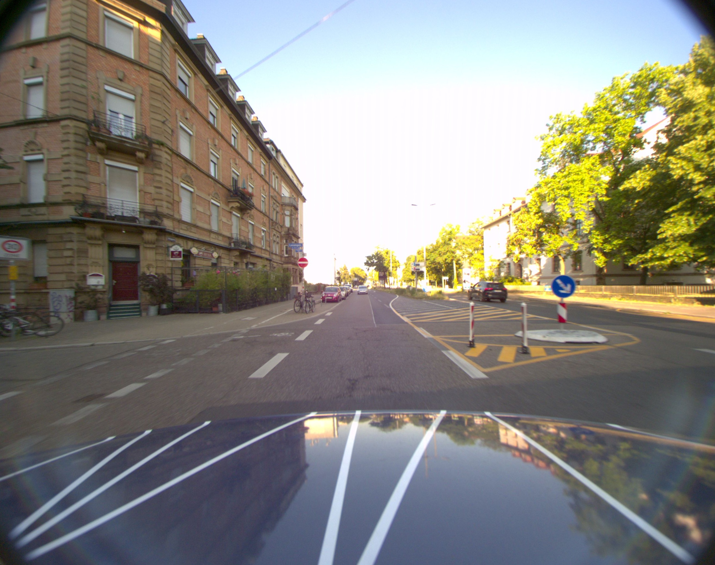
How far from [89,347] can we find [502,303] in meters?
21.1

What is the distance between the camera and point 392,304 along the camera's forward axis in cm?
2139

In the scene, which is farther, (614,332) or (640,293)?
(640,293)

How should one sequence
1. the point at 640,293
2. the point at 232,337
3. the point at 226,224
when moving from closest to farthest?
the point at 232,337
the point at 226,224
the point at 640,293

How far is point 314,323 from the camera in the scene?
36.6ft

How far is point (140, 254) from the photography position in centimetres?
1252

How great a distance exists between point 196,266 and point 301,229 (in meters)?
25.4

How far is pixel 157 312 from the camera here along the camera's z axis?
12.7 m

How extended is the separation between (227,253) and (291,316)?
9.33 meters

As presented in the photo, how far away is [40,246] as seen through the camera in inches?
459

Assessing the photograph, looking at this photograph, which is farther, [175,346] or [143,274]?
[143,274]

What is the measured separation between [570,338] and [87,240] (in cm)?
1889

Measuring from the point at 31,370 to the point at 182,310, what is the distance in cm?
822

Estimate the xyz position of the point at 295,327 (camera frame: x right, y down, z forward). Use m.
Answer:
(-2.57, 1.71, 10.24)

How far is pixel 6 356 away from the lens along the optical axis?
6.56m

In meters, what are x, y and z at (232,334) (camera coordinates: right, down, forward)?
(-4.49, 1.75, 8.93)

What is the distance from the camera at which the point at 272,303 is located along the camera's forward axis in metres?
19.6

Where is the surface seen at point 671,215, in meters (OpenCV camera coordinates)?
(18.52, -4.15, 14.86)

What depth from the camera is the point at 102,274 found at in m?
11.6

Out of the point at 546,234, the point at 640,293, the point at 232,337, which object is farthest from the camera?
the point at 546,234

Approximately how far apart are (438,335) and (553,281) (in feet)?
117

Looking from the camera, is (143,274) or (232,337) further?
(143,274)

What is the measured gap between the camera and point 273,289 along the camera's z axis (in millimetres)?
19857
